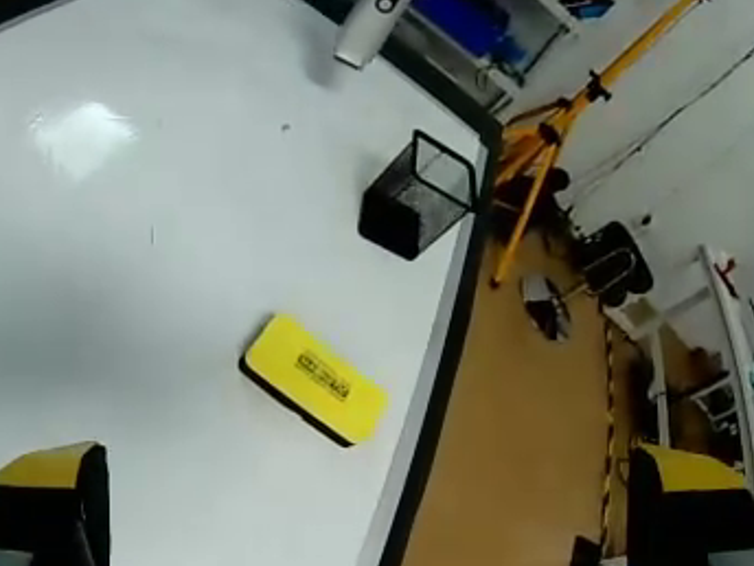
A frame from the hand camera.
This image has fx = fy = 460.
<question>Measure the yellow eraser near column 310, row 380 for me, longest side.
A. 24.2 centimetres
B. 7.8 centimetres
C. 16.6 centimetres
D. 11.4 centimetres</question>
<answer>D.</answer>
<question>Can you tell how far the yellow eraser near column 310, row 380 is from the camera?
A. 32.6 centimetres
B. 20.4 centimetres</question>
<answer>A.</answer>
